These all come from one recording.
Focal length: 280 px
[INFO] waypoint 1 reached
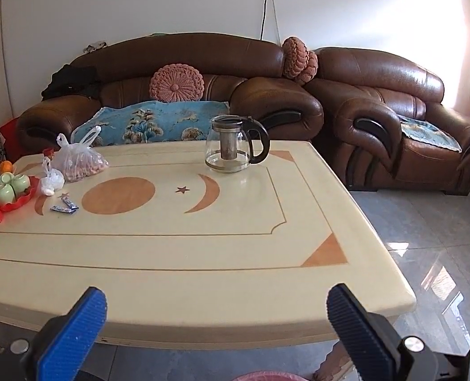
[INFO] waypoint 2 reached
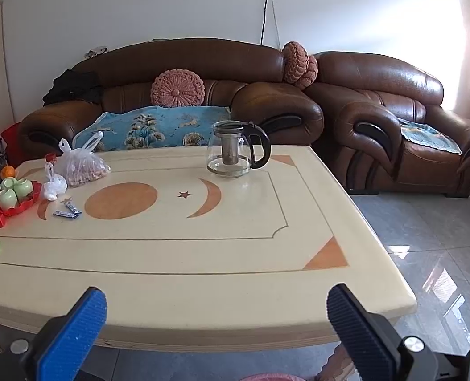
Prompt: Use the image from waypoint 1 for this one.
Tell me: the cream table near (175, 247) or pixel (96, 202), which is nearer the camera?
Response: the cream table near (175, 247)

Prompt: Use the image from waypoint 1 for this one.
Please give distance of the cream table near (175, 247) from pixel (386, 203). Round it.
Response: 1.5 metres

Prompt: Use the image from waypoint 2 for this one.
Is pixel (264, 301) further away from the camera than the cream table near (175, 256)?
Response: no

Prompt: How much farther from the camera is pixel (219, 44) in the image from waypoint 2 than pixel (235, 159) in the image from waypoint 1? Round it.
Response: 1.0 metres

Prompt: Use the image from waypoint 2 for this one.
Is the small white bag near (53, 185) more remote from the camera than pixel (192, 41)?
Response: no

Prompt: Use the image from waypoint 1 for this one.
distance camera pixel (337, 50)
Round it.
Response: 1.9 metres

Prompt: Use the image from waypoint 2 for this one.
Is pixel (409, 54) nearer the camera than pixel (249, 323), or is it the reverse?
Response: pixel (249, 323)

